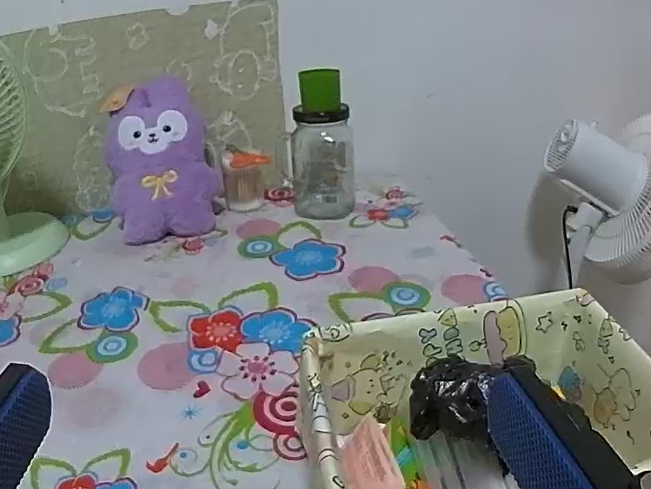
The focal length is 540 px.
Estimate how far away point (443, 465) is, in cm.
25.5
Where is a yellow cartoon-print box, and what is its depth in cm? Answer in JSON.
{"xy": [356, 369], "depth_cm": 31.8}
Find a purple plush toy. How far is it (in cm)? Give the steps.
Position in the image: (163, 181)
Edge pixels: (110, 166), (204, 152)
Size in the image = √((204 - 110)² + (166 - 152)²) = 95 px
True size ≈ 12.6 cm
Depth = focal length × true size / size in the image = 540 × 12.6 / 95 = 71.6 cm
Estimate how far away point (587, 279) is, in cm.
98.5
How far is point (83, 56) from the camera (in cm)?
71.5
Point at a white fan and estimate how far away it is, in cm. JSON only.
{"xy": [641, 189], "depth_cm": 67.9}
